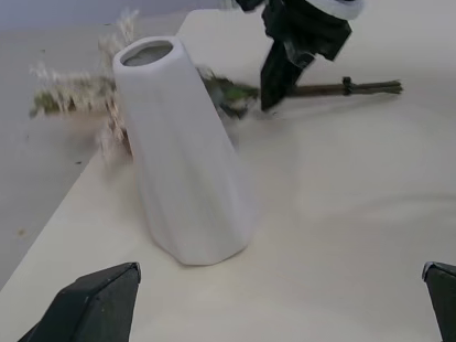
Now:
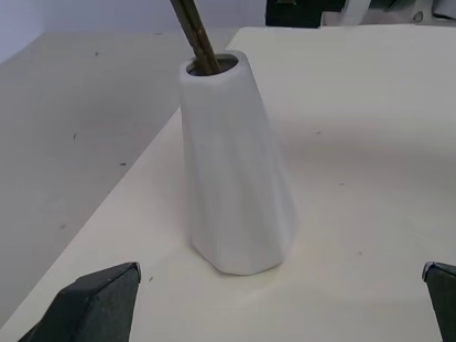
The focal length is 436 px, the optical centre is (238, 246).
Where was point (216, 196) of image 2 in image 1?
[168, 189]
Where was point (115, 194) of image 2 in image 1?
[71, 195]
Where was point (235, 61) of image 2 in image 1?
[169, 47]
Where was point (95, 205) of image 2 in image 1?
[52, 208]
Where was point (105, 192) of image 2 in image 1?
[61, 193]
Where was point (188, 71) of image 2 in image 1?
[123, 61]
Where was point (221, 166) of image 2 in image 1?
[169, 157]
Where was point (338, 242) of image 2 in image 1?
[300, 222]
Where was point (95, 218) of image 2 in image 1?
[53, 222]
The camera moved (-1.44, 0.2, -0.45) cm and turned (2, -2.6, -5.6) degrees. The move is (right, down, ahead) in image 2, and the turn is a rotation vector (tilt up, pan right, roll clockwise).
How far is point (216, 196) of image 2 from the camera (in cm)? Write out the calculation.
Same point in image 1: (168, 189)
Lens distortion: small
Without the rotation = (168, 189) rotated by (-2, 2.6, 5.6) degrees = (193, 199)
Shift in x = 193 − 216 = -23 px
Pixels from centre = 193 − 238 = -45 px
Depth = (focal length × move right − pixels from centre × move ahead) / shift = (436 × (-1.44) − (-45) × (-0.45)) / (-23) = (-627.84 − 20.25) / (-23) = -648.09 / (-23) = 28.2 cm
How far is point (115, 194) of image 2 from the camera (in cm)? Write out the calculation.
Same point in image 1: (71, 195)
Lens distortion: small
Without the rotation = (71, 195) rotated by (-2, 2.6, 5.6) degrees = (99, 196)
Shift in x = 99 − 115 = -16 px
Pixels from centre = 99 − 238 = -139 px
Depth = (focal length × move right − pixels from centre × move ahead) / shift = (436 × (-1.44) − (-139) × (-0.45)) / (-16) = (-627.84 − 62.55) / (-16) = -690.39 / (-16) = 43.1 cm
